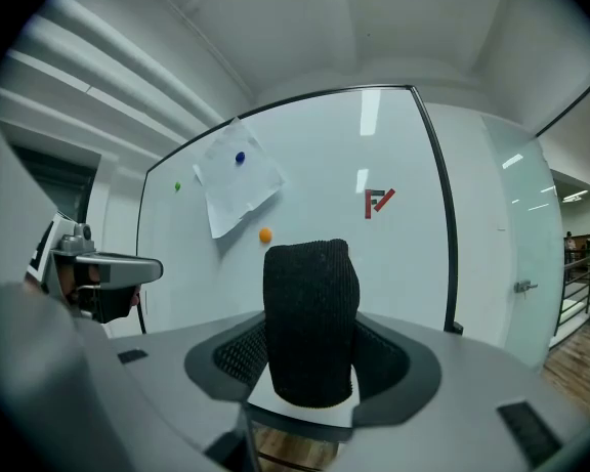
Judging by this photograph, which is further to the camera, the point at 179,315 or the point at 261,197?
the point at 179,315

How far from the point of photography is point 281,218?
12.86 inches

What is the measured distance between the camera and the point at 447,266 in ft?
0.669

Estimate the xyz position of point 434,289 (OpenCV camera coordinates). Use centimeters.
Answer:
(25.1, 9.9, 20.9)

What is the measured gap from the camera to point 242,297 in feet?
1.143

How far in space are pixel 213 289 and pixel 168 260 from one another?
0.259m

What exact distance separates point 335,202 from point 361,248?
0.101 meters

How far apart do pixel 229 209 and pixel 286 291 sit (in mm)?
336

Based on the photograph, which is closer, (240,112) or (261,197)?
(261,197)

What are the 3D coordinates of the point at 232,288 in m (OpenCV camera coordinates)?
(-0.156, 0.128, 0.361)

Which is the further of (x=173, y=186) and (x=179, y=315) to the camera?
(x=173, y=186)

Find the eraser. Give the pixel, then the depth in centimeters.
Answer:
(309, 323), 7.6 centimeters

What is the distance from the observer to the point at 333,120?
11.94 inches

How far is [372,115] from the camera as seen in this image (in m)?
0.272

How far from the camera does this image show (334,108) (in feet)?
1.000

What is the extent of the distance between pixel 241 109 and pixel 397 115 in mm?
1941

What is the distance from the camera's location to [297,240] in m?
0.310

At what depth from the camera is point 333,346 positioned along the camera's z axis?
0.073 meters
